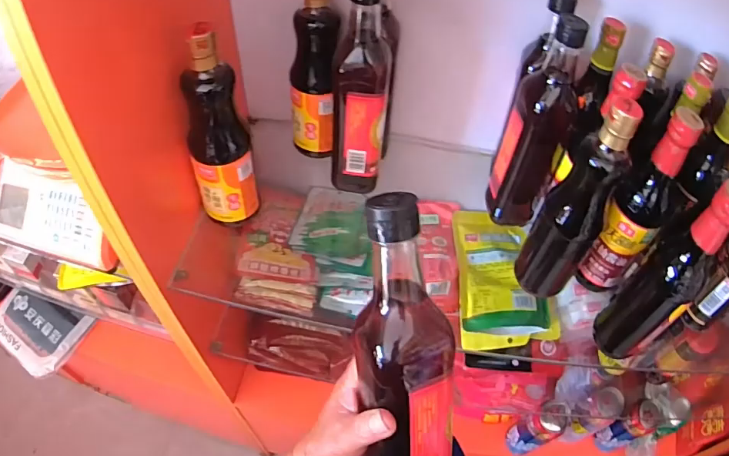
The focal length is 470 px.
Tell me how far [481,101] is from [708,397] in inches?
29.07

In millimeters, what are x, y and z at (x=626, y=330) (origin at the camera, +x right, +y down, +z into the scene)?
(268, 106, 420)

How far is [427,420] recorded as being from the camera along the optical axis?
296 mm

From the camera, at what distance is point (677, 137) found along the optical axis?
346 millimetres

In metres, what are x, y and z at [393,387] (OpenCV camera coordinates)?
(0.020, 0.099, 0.284)

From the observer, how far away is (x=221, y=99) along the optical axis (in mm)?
411

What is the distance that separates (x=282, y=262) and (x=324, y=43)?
1.001 feet

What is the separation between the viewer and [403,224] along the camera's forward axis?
0.267 metres

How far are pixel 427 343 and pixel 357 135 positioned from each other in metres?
0.278

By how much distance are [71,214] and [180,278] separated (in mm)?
150

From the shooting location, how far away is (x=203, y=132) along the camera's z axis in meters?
0.436

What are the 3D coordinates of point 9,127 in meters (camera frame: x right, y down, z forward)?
(-0.459, -0.125, 0.478)

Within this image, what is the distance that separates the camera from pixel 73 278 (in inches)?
22.52

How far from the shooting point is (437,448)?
31.4 cm

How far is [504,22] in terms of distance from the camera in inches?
19.98

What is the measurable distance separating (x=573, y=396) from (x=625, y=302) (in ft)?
1.262

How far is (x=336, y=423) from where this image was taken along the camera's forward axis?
31.1 centimetres
